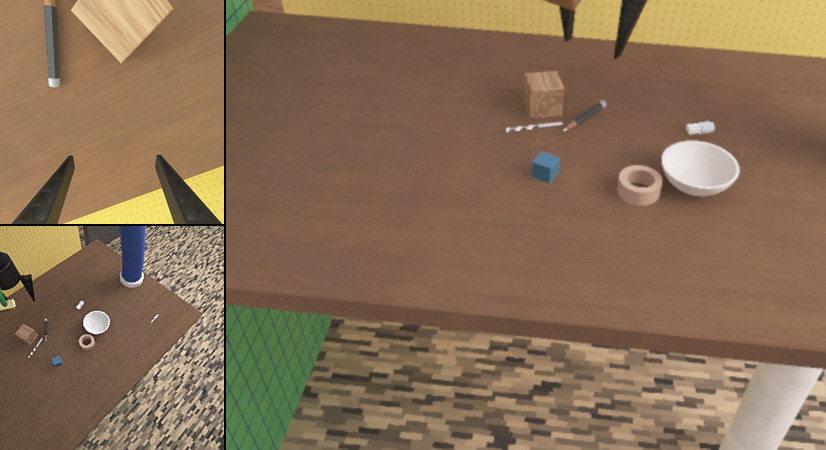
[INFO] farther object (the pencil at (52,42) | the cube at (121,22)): pencil
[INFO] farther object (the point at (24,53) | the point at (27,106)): point at (27,106)
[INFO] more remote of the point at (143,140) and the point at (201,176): point at (201,176)
